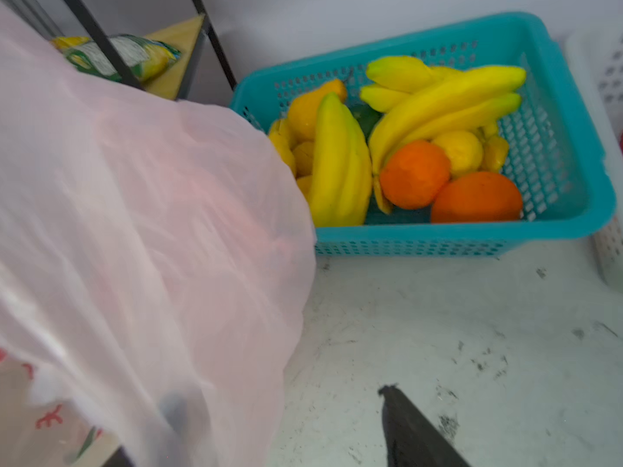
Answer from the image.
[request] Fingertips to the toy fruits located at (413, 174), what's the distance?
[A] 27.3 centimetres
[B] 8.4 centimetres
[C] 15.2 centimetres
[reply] [A] 27.3 centimetres
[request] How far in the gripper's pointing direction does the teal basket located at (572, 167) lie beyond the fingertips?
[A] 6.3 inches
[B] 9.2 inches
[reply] [A] 6.3 inches
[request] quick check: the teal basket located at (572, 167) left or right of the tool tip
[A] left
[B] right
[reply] [B] right
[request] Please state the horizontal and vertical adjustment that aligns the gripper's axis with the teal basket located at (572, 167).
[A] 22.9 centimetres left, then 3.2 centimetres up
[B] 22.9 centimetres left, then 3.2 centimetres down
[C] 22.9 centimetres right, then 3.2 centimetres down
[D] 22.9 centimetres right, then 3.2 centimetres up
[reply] [D] 22.9 centimetres right, then 3.2 centimetres up
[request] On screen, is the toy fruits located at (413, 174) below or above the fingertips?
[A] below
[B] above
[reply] [B] above
